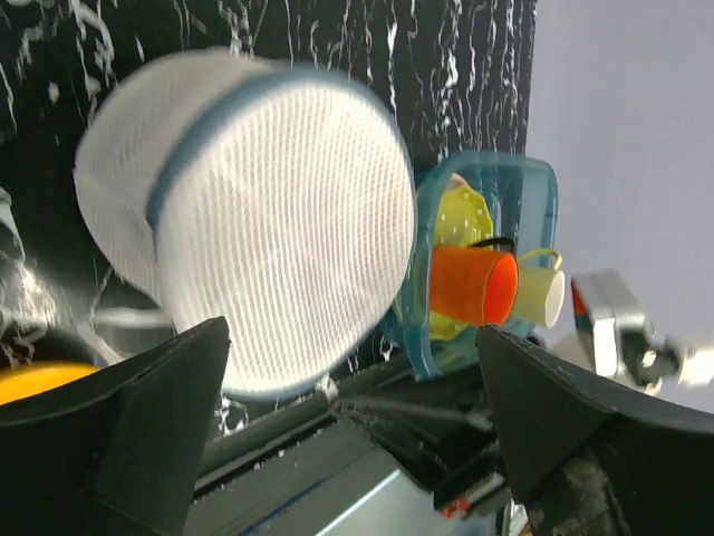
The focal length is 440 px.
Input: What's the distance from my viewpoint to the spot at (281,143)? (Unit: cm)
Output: 19.2 cm
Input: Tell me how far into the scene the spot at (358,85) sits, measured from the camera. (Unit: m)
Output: 0.421 m
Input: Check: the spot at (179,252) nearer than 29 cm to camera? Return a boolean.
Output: true
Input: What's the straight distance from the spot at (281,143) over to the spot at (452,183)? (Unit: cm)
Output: 36.7 cm
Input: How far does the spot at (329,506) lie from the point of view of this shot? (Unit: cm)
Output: 47.9 cm
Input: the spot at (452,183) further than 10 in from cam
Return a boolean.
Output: true
